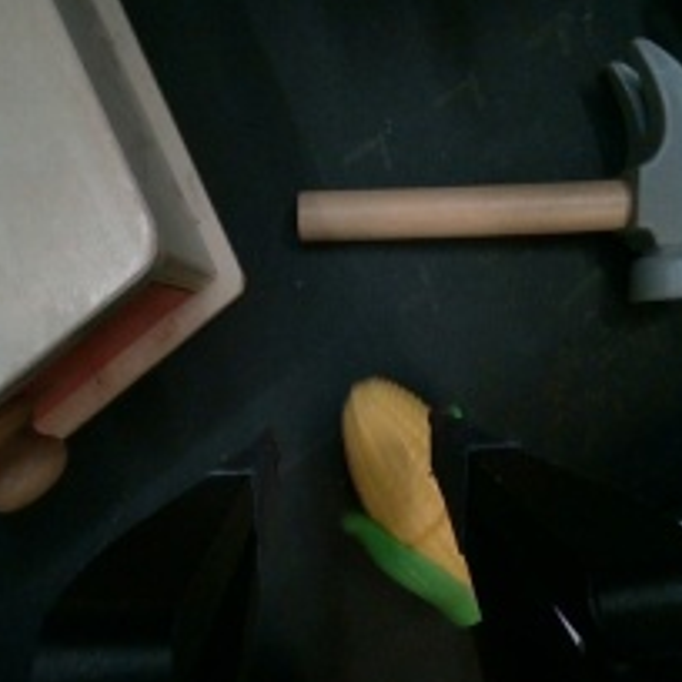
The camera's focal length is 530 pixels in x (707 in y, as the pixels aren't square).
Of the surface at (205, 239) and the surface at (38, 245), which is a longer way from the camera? The surface at (205, 239).
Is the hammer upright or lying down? Lying down
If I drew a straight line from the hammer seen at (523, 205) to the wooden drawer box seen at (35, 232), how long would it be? About 16.0 cm.
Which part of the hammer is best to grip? Handle
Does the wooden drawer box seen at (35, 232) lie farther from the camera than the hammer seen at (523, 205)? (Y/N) N.
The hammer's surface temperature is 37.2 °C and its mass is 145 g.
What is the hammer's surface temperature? 37.2 °C
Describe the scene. A dimly lit dark surface holds a few objects seen from above. A toy-like hammer with a wooden handle and grey head lies at the upper right, and a pale box-like object with a reddish side and a rounded wooden knob is at the left. Between the dark gripper fingers at the bottom is a yellow corn-like object with green leaves.
